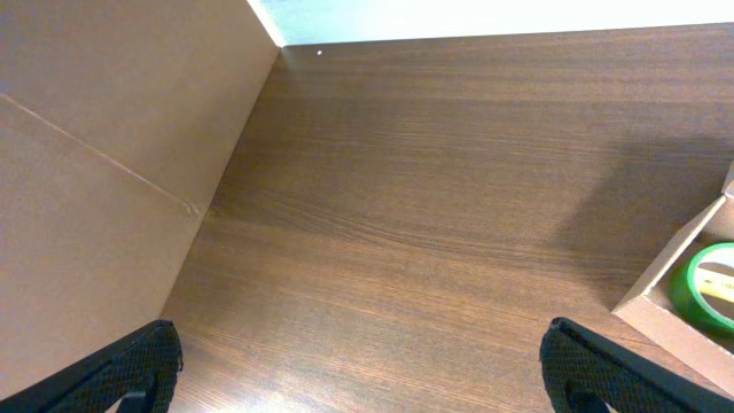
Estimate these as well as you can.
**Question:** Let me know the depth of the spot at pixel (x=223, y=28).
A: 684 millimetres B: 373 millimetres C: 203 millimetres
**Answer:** A: 684 millimetres

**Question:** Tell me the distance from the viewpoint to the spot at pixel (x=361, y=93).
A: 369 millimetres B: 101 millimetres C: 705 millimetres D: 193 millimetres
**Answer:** C: 705 millimetres

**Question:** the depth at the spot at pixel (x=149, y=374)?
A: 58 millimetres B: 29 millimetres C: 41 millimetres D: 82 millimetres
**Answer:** D: 82 millimetres

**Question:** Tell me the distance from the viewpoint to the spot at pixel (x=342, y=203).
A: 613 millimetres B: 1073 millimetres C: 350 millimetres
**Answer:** A: 613 millimetres

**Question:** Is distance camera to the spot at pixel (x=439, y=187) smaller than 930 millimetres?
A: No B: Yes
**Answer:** B: Yes

